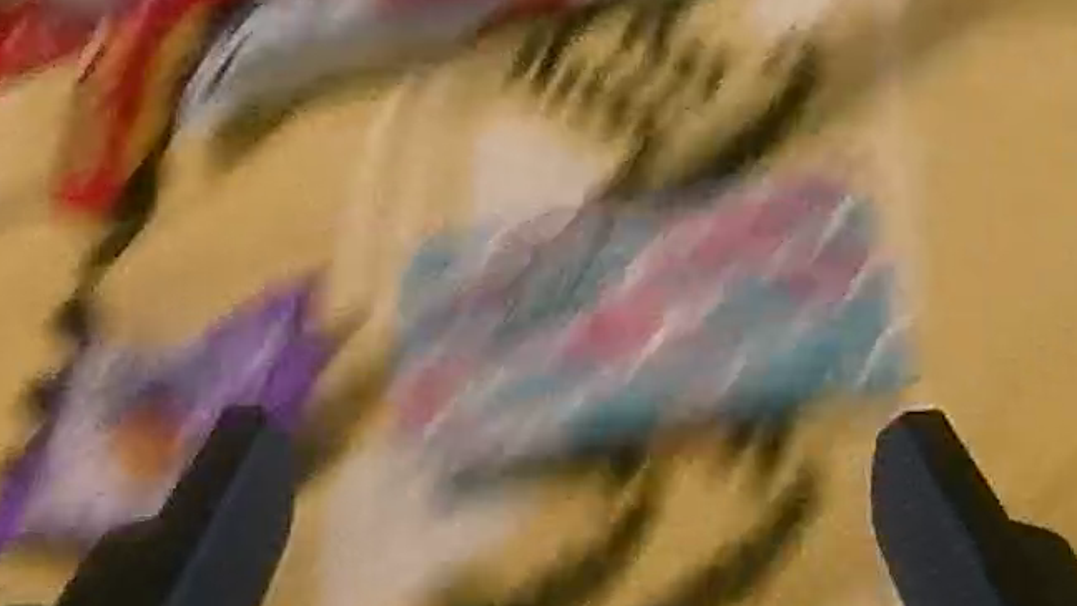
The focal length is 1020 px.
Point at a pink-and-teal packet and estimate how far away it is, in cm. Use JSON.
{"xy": [652, 341], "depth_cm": 15.1}
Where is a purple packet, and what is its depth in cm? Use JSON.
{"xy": [153, 424], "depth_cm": 16.7}
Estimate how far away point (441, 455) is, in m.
0.153
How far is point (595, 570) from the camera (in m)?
0.135
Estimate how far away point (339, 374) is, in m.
0.167
